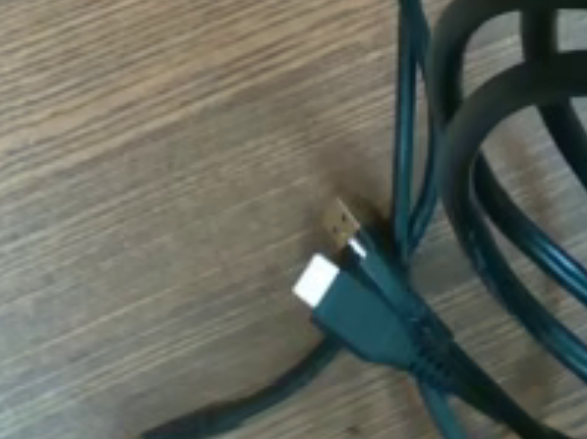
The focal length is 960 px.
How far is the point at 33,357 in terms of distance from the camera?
0.906 ft

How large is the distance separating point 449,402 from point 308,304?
5.1 cm

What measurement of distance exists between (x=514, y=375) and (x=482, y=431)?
0.063 ft

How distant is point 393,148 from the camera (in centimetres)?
29.3

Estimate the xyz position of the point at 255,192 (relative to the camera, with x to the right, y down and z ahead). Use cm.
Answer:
(-1.2, -0.8, 28.7)

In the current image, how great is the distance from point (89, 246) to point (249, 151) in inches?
2.16

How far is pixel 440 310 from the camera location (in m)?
0.293

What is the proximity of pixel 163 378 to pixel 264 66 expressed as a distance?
0.098 metres

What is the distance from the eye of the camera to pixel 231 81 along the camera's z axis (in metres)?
0.287

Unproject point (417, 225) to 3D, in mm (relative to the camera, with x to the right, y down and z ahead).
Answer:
(36, 1, 290)

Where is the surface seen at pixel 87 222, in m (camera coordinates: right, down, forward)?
(-0.061, 0.001, 0.280)

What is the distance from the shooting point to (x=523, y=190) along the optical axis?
0.977 ft

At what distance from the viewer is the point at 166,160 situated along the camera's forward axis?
0.283m

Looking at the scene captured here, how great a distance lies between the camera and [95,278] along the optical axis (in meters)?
0.279

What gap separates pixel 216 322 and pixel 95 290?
0.037 metres

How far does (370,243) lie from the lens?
0.287 meters

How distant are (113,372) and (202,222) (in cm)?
5.1

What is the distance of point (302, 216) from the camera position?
288 mm
